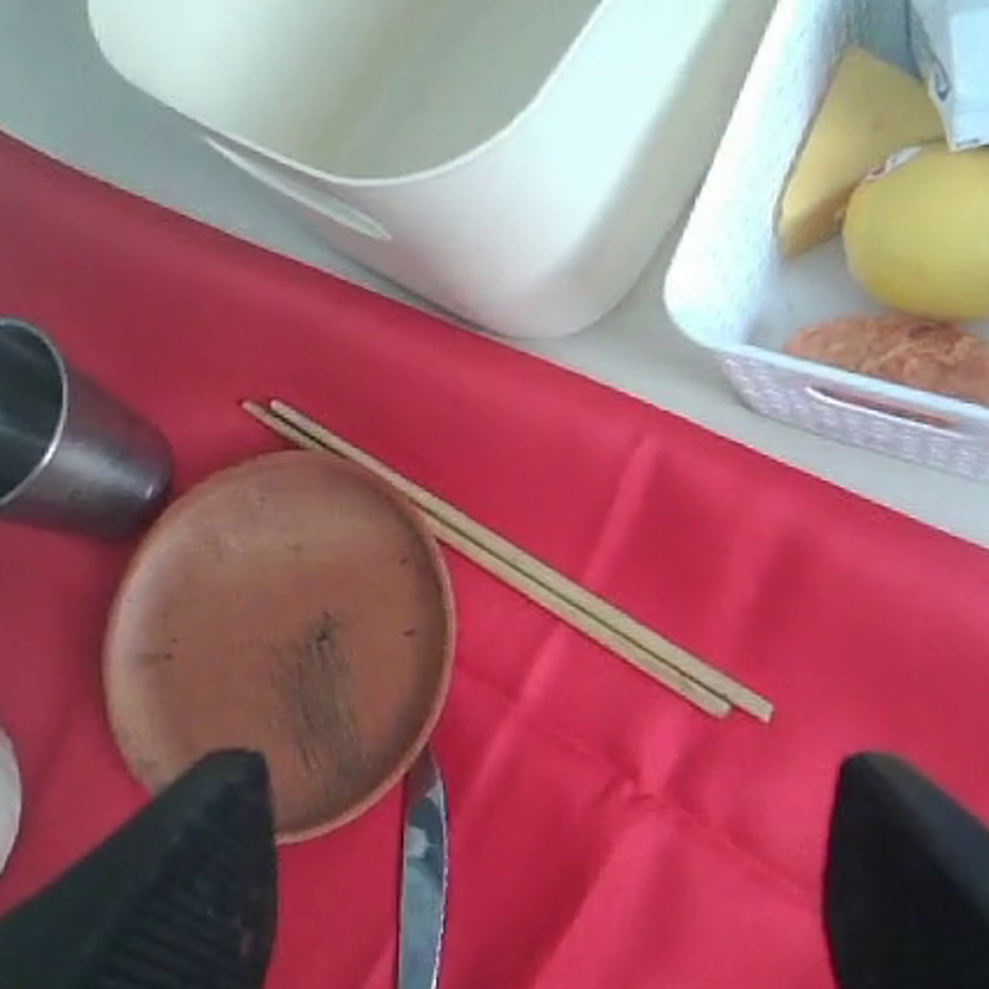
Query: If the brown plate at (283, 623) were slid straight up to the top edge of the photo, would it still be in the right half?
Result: no
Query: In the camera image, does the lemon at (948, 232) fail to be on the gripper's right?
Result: no
